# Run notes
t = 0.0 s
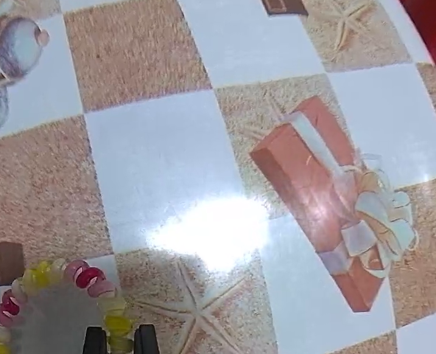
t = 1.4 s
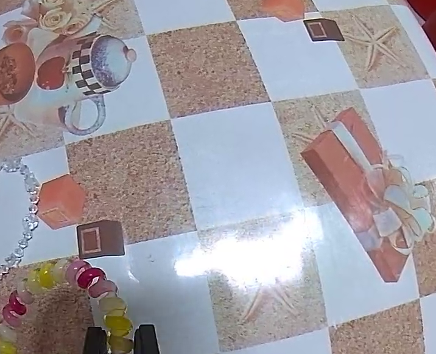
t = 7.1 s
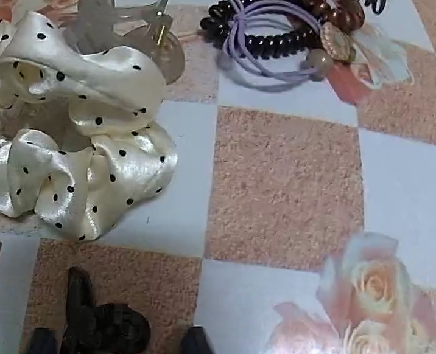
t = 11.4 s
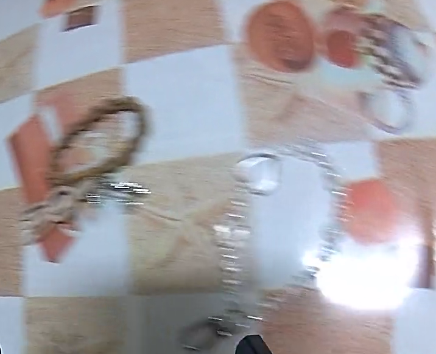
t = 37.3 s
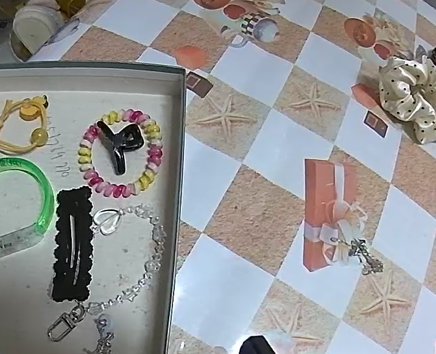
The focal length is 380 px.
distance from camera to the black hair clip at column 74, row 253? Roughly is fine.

237 millimeters

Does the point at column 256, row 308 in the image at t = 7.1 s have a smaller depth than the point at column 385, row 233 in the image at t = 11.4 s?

Yes

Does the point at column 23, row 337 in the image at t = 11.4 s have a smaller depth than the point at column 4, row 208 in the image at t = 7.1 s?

No

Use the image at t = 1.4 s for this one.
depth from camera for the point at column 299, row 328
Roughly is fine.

191 millimeters

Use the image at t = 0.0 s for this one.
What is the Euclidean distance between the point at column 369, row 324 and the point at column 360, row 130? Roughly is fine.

96 millimeters

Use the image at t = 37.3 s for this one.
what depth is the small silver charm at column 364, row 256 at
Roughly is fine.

290 millimeters

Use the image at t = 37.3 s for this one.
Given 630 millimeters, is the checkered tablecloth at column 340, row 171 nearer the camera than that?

Yes

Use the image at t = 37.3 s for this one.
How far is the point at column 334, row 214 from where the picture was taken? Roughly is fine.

300 millimeters

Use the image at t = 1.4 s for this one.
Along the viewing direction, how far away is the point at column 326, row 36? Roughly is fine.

248 millimeters

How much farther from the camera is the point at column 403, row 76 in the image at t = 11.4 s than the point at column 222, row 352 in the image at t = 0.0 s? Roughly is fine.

36 millimeters

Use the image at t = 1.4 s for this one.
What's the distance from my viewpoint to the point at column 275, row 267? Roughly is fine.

200 millimeters

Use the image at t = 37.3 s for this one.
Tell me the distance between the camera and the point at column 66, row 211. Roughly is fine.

248 millimeters

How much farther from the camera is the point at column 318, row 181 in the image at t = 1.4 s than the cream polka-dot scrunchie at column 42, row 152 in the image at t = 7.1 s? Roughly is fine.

106 millimeters

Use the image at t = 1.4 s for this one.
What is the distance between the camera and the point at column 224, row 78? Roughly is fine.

232 millimeters

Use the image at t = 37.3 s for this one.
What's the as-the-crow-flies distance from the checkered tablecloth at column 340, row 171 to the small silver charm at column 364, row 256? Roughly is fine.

75 millimeters

